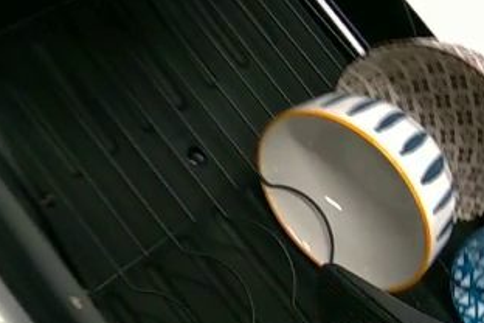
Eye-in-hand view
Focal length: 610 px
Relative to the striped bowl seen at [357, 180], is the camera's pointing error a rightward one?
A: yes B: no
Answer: B
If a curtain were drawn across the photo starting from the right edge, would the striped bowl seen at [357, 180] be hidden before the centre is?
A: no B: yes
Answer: B
